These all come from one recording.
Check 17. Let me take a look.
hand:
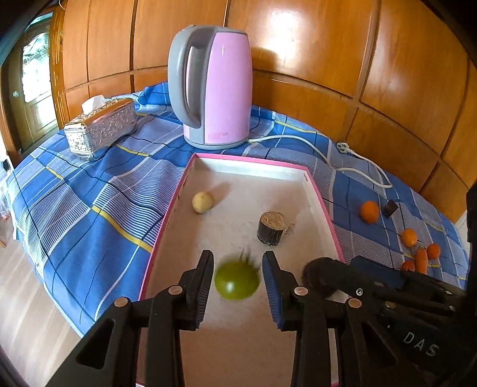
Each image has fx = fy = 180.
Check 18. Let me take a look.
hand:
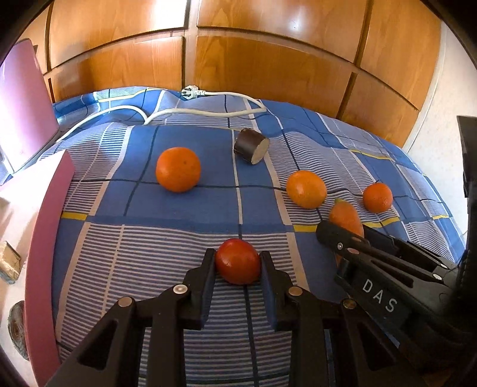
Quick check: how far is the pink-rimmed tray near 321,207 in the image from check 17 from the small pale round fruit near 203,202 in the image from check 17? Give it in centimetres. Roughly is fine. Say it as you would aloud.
Fifteen centimetres

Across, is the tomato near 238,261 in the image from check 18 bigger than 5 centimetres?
Nope

